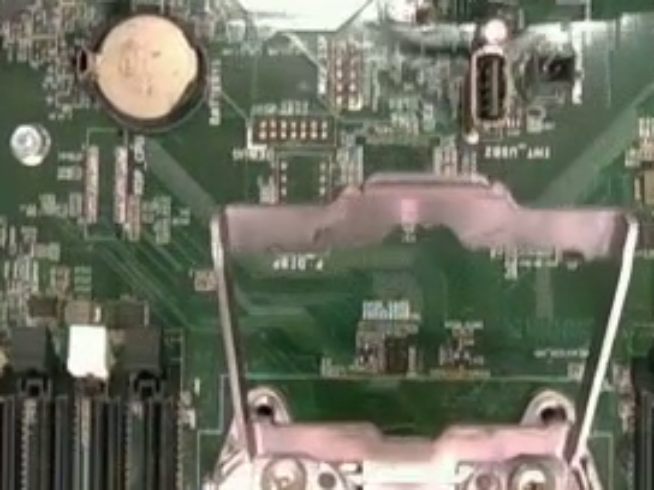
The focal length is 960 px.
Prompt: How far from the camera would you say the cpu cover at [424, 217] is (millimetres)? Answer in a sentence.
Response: Seen from the camera, the cpu cover at [424, 217] lies at a depth of 183 mm.

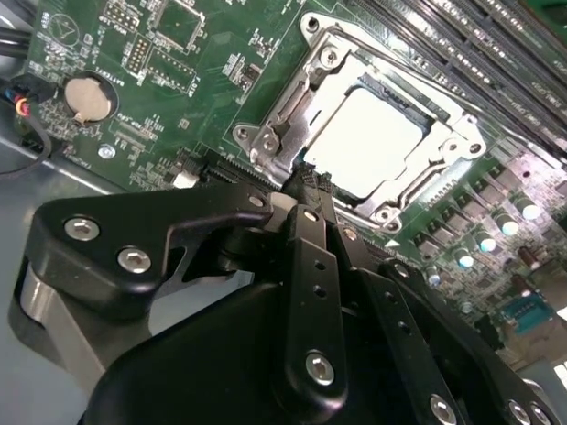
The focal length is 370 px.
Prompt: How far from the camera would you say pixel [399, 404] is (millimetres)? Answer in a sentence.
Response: Seen from the camera, pixel [399, 404] lies at a depth of 66 mm.

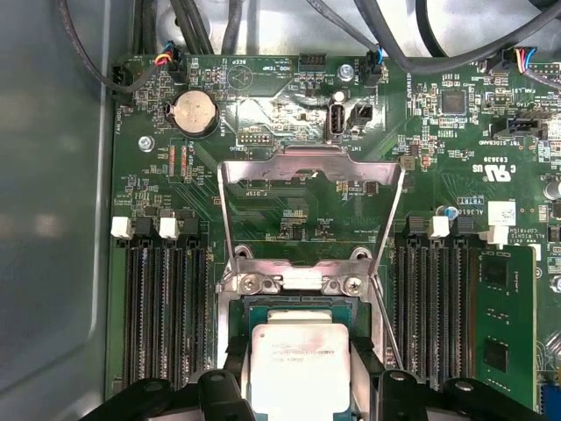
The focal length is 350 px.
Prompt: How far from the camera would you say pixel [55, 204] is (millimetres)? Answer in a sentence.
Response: Seen from the camera, pixel [55, 204] lies at a depth of 128 mm.

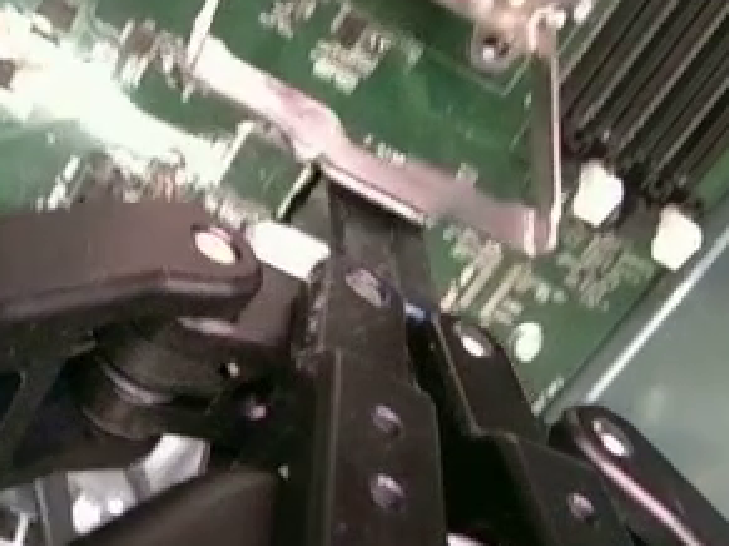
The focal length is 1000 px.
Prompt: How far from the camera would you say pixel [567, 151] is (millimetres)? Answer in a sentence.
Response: Seen from the camera, pixel [567, 151] lies at a depth of 199 mm.

